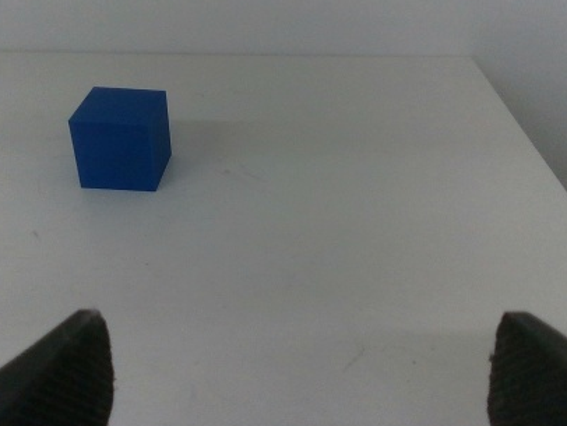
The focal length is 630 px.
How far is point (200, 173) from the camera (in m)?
0.45
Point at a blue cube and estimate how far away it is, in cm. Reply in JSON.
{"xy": [120, 116], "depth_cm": 40.4}
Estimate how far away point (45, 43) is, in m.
0.64
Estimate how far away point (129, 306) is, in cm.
34.0
